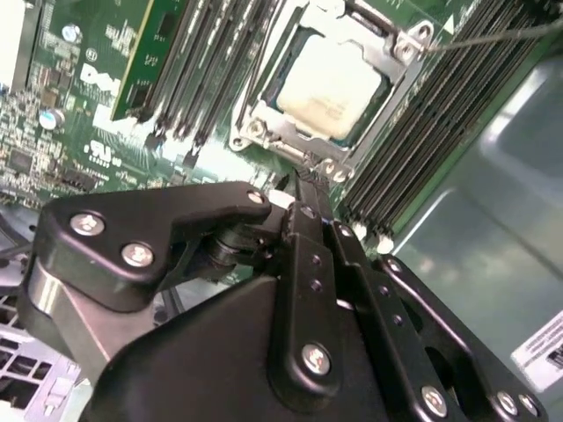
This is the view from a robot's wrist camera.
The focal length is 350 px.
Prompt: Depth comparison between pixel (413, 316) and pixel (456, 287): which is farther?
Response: pixel (456, 287)

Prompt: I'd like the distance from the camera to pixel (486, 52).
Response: approx. 17.5cm

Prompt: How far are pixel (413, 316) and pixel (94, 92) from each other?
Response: approx. 17.9cm

